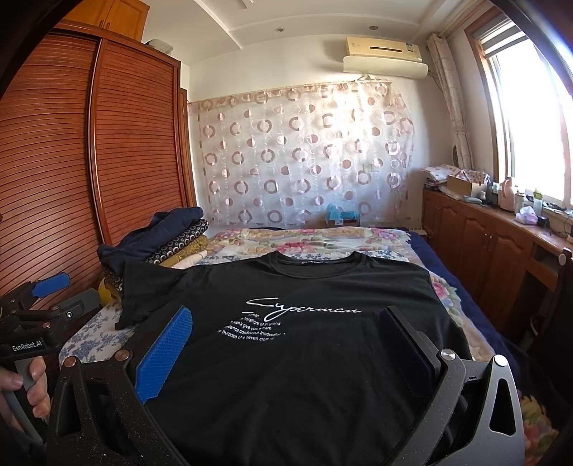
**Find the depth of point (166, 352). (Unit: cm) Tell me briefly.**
Looks like 7.8 centimetres.

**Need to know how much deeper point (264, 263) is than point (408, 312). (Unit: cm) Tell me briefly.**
Around 20.1 centimetres deeper.

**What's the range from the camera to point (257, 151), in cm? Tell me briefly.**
Estimated at 201.7 centimetres.

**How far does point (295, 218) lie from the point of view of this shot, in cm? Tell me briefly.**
The camera is 221.4 centimetres from point (295, 218).

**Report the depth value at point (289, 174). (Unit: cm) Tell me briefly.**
About 206.8 centimetres.

